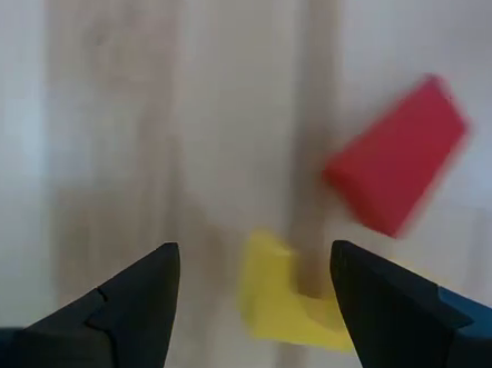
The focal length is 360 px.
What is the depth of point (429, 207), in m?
0.148
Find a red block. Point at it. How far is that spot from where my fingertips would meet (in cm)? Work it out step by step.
Where the fingertips would meet: pixel (255, 259), depth: about 11.0 cm
Red block: pixel (382, 173), depth: about 12.4 cm
Ahead = object depth - fingertip depth = 12.4 - 11.0 = 1.4 cm
Right of the fingertips: about 4.5 cm
Down from the fingertips: about -2.7 cm
Straight-line distance = sqrt(ahead^2 + right^2 + down^2) = sqrt(1.4^2 + 4.5^2 + (-2.7)^2) = 5.4 cm
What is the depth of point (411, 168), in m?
0.128
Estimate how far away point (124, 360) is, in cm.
6.4
